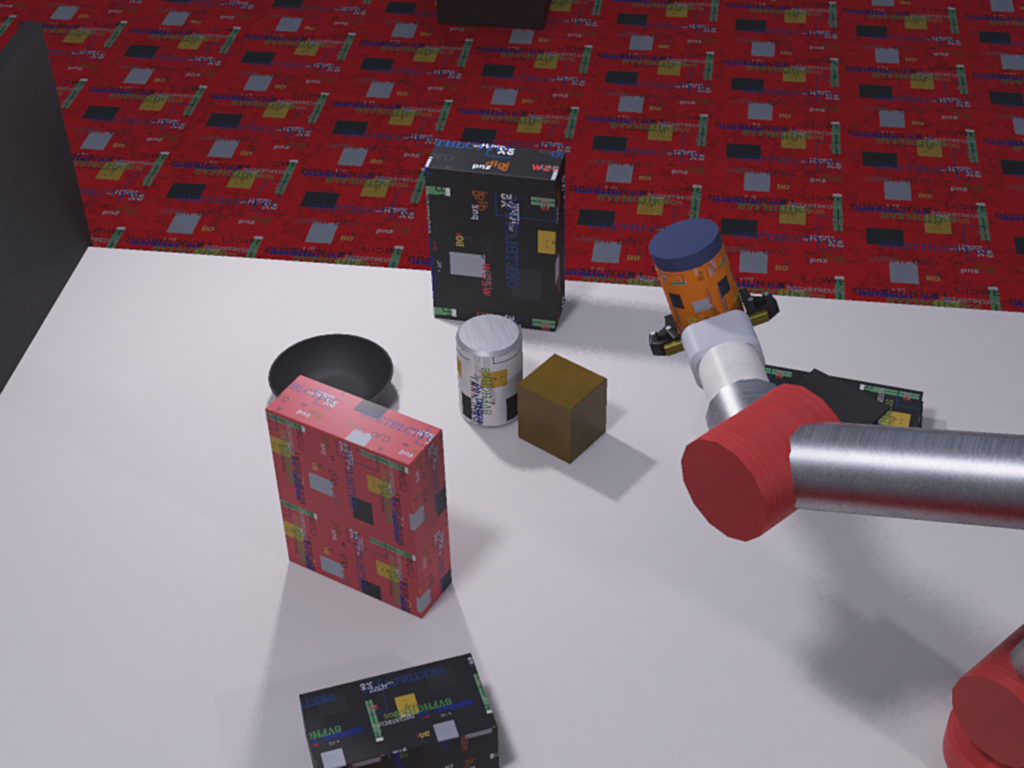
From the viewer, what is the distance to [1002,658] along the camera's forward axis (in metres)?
1.346

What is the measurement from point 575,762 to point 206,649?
1.257ft

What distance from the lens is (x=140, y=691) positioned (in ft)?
4.948

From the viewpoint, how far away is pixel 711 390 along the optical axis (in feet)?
4.397

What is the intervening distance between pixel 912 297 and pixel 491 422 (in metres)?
1.642

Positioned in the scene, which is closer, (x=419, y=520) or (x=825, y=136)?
(x=419, y=520)

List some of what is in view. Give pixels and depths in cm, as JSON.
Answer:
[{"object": "box", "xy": [362, 494], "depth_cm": 149.9}]

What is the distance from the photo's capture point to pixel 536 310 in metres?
1.902

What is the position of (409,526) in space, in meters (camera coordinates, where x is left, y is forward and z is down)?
(0.097, 1.490, 0.135)

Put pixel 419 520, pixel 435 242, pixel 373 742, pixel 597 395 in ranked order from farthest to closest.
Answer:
pixel 435 242 → pixel 597 395 → pixel 419 520 → pixel 373 742

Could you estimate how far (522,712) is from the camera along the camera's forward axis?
4.859 ft

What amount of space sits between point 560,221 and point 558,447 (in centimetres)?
28.4

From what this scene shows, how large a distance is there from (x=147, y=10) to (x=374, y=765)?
3230mm

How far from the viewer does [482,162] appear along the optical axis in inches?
71.14

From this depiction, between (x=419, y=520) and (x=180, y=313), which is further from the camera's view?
(x=180, y=313)

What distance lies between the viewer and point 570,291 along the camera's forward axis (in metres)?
1.981

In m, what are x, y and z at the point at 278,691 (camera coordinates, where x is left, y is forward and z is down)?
(0.223, 1.505, 0.293)

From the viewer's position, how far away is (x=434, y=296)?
192.2 cm
